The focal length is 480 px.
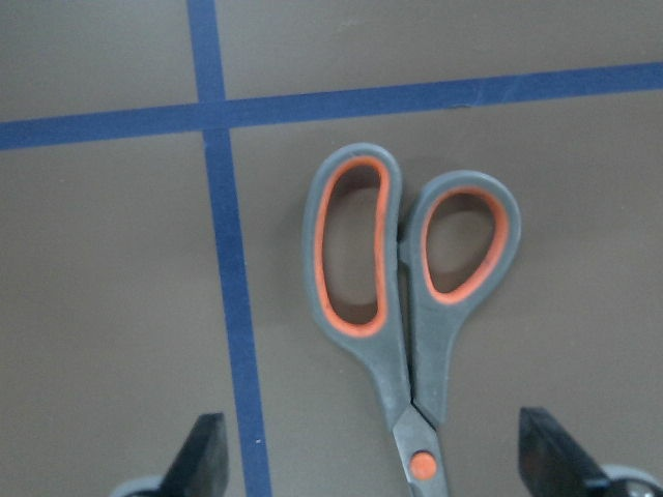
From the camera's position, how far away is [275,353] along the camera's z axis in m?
0.185

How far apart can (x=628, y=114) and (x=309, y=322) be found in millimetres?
145

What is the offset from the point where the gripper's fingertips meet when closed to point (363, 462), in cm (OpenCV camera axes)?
(0.0, 2.6, 2.9)

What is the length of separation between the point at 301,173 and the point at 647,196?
0.133 metres

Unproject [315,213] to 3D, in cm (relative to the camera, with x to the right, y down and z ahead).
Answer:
(-0.7, -1.4, 18.0)

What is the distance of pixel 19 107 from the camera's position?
176mm

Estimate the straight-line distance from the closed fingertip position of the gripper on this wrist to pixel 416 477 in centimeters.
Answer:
4.4

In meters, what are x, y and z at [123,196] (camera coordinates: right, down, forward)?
(-0.078, -0.020, 0.179)

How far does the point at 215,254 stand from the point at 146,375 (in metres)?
0.054

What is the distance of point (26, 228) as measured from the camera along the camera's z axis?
17.9 centimetres

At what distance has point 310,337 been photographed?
185mm

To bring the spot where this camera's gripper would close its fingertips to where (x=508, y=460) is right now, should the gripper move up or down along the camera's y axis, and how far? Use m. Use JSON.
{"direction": "down", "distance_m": 0.026}

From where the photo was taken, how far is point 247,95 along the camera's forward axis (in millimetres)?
178

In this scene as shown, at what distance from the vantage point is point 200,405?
7.33 inches

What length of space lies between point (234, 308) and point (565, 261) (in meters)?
0.128

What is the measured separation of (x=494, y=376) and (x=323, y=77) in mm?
132

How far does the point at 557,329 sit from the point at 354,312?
0.080 meters

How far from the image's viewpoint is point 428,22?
0.178 meters

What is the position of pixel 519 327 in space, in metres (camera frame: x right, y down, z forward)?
(0.073, 0.030, 0.187)

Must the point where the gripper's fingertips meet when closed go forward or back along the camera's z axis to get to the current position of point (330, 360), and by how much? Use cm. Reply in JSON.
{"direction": "forward", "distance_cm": 2.6}

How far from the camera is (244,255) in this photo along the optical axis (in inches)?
7.17

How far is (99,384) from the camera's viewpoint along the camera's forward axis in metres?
0.185
